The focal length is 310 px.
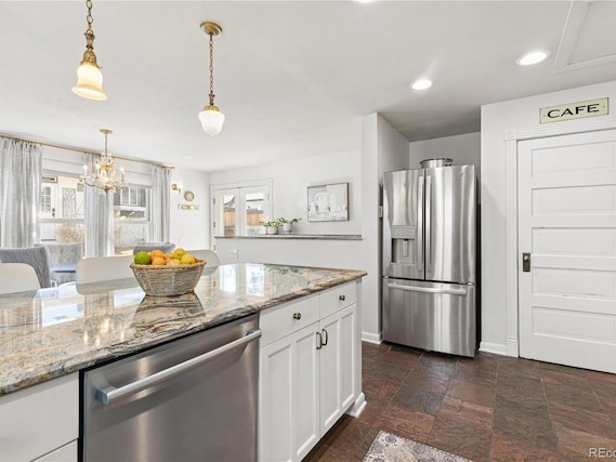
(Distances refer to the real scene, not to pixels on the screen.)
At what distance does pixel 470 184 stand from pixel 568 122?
0.91 m

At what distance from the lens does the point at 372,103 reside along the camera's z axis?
117 inches

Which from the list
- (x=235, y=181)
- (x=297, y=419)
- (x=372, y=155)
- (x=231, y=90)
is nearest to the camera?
(x=297, y=419)

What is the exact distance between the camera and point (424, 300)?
294 centimetres

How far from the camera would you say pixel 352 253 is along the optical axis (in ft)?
11.1

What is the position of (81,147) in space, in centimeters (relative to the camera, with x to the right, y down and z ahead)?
(-344, -127, 474)

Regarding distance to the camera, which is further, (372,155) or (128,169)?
(128,169)

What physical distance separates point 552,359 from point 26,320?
138 inches

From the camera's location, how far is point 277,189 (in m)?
5.88

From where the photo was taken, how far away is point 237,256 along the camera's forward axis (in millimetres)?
4459

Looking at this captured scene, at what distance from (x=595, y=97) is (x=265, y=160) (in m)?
4.48

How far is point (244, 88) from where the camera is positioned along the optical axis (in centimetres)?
268

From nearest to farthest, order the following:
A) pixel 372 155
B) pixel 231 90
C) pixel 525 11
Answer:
pixel 525 11 → pixel 231 90 → pixel 372 155

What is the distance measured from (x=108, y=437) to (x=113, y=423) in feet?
0.10

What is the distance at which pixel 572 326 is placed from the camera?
8.41 feet

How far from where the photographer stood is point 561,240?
260 cm

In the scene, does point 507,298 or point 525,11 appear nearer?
point 525,11

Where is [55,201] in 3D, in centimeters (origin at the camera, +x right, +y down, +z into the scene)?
(-377, -44, 467)

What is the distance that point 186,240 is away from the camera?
639 cm

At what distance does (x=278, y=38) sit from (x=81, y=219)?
4580mm

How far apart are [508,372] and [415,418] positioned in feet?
3.68

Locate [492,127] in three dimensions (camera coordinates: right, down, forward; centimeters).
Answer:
(175, -99, 291)
